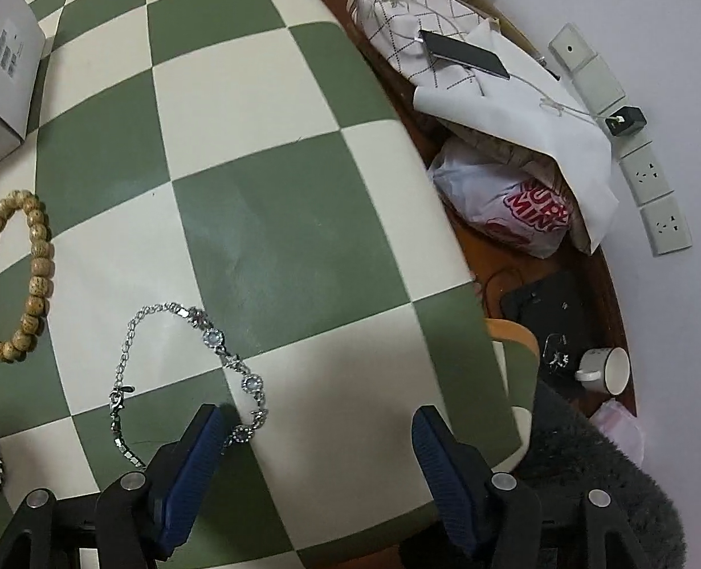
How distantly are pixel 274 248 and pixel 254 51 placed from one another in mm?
106

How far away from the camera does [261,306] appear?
0.121 metres

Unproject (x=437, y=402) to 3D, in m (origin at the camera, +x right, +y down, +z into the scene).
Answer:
(0.034, 0.044, 0.125)

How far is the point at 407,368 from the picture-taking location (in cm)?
12.5

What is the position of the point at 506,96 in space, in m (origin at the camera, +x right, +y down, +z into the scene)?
(0.233, -0.281, 0.429)

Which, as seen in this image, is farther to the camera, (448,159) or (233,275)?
(448,159)

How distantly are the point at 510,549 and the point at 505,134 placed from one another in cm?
45.5

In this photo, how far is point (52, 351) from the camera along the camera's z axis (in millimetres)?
105

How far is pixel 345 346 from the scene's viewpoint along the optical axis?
0.123 m

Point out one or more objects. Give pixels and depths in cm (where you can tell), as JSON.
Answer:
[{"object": "white mug", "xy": [605, 372], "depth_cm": 48.8}, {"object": "thin silver gem bracelet", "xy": [189, 367]}, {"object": "phone", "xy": [465, 53], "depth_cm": 45.1}]

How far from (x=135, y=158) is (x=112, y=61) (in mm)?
81

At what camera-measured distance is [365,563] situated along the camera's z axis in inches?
18.57

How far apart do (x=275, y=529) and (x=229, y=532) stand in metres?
0.018

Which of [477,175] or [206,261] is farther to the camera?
[477,175]

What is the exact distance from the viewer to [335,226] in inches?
5.13

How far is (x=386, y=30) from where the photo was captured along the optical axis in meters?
0.460

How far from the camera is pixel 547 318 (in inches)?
22.75

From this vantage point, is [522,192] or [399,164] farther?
[522,192]
